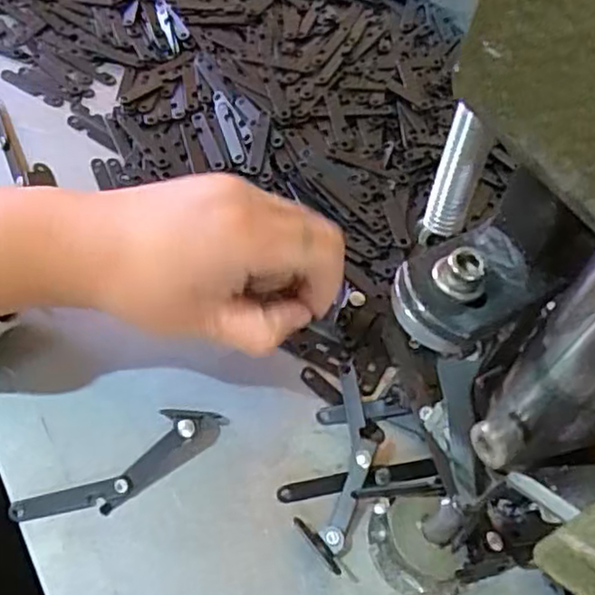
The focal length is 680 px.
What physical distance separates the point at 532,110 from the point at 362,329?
0.257 m

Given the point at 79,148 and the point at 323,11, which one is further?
the point at 323,11

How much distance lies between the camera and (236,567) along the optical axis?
294 millimetres

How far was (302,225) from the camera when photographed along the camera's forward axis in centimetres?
28.2

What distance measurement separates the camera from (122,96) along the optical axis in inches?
17.37

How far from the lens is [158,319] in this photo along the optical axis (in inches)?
11.39

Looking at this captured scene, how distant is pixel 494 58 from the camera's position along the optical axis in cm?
10.3

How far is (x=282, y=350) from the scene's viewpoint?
35.2cm

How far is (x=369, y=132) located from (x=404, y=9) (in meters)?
0.139

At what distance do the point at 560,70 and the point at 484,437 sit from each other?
11.4 cm

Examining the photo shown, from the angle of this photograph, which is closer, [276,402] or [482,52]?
[482,52]

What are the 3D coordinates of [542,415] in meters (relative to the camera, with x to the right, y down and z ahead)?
(0.063, 0.030, 0.179)

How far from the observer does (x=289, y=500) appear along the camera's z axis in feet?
1.019

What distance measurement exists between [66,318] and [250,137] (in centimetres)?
15.9

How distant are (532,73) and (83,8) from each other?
469 mm

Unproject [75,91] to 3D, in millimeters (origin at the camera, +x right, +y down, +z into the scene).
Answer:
(-148, -137, 449)

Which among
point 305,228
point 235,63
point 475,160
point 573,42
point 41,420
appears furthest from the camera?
point 235,63

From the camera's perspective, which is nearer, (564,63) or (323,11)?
(564,63)

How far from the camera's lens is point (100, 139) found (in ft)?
1.390

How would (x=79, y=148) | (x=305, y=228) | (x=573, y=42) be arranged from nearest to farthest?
1. (x=573, y=42)
2. (x=305, y=228)
3. (x=79, y=148)

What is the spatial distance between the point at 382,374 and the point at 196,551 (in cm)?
12.4

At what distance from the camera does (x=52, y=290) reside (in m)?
0.288

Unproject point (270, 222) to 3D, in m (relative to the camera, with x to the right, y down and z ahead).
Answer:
(-0.011, -0.031, 0.278)
